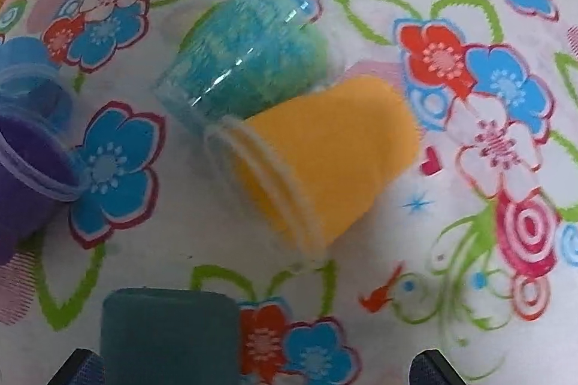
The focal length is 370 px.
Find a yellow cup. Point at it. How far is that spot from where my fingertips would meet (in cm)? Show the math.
Where the fingertips would meet: pixel (259, 349), depth ≈ 12.9 cm
Yellow cup: pixel (318, 161), depth ≈ 13.1 cm
Forward = object depth - fingertip depth = 13.1 - 12.9 = 0.2 cm
Right of the fingertips ≈ 2.2 cm
Down from the fingertips ≈ -6.8 cm
Total distance = √(forward² + right² + down²) = √(0.2² + 2.2² + (-6.8)²) = 7.1 cm
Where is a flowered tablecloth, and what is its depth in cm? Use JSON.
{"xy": [468, 257], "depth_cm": 17.7}
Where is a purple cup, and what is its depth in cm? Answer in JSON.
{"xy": [14, 192], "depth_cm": 16.1}
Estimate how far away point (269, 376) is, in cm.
18.2
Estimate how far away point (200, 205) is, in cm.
20.3
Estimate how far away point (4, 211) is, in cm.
16.7
